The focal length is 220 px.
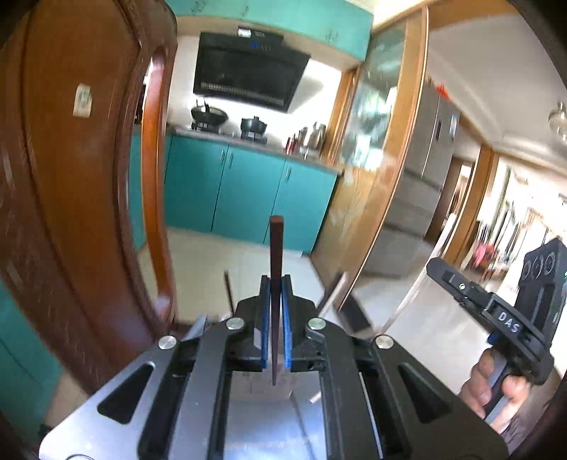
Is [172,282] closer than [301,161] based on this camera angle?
Yes

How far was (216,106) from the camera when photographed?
174.2 centimetres

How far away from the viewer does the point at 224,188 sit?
157.7 centimetres

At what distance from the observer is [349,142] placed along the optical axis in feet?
5.369

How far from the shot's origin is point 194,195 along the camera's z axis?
155.8 cm

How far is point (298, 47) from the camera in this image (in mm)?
1481

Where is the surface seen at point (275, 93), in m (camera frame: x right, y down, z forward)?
(0.010, -1.222, 1.689)

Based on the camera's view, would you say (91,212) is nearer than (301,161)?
Yes

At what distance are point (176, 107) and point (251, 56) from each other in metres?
0.845

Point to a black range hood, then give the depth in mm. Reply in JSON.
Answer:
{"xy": [248, 78], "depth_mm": 1554}

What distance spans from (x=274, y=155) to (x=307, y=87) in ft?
3.191

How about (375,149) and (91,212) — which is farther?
(375,149)

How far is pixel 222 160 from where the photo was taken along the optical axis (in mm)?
1493

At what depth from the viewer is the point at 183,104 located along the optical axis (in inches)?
66.70

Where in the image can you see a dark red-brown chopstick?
[275, 247]

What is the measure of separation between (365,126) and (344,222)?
2.483ft

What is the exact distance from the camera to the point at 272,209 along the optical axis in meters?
1.699

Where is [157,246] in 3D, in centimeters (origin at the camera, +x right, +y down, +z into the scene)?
(-19.3, 2.9, 32.4)

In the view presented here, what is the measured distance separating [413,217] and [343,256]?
926mm
